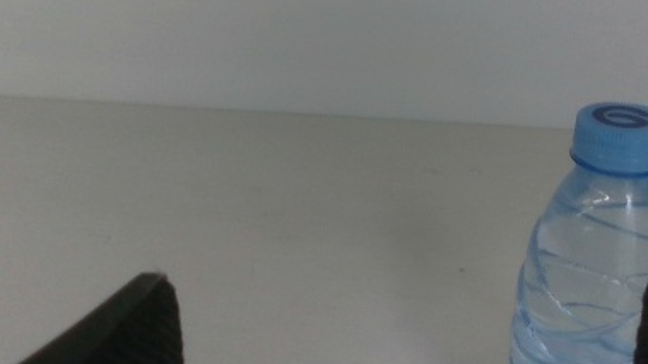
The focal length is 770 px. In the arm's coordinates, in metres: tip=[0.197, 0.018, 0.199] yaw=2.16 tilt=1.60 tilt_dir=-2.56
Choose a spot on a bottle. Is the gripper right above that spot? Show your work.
Bottle: pixel (597, 281)
Where the gripper would land: below the picture
Offset right in the picture: about 0.065 m
Offset up in the picture: about 0.119 m
Picture right, in the arm's axes = (cos(yaw), sin(yaw)) = (cos(2.16), sin(2.16)) = (-0.556, 0.831)
Picture up, in the arm's axes = (-sin(yaw), cos(yaw)) = (-0.831, -0.556)
Move = offset right * picture right + offset up * picture up = 0.065 * (-0.556, 0.831) + 0.119 * (-0.831, -0.556) = (-0.135, -0.012) m
Goal = tip + move = (0.197, 0.018) + (-0.135, -0.012) = (0.062, 0.006) m
Distance to move = sqrt((-0.135)^2 + (-0.012)^2) = 0.136 m
Lined up (within 0.02 m)? 0.136 >= 0.02, so no
